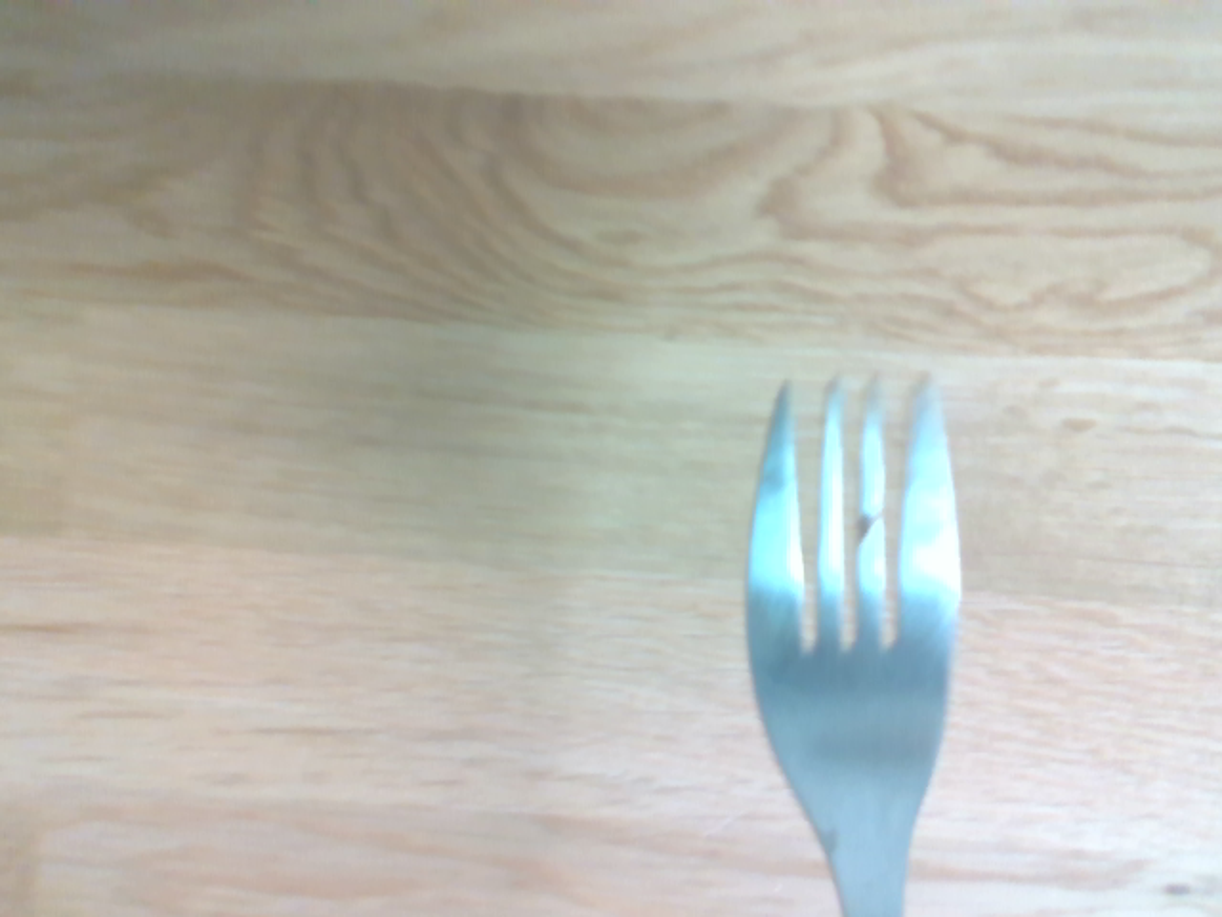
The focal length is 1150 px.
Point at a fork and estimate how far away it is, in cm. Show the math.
Pixel: (850, 711)
Endpoints: (749, 648), (951, 648)
Span in the image = 951 - 749 = 202 px
Actual span ≈ 4.3 cm
Distance from the camera = focal length * actual span / span in the image = 1150 * 4.3 / 202 = 24.5 cm
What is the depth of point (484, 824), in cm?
25.0
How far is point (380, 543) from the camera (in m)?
0.254
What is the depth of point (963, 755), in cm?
24.9
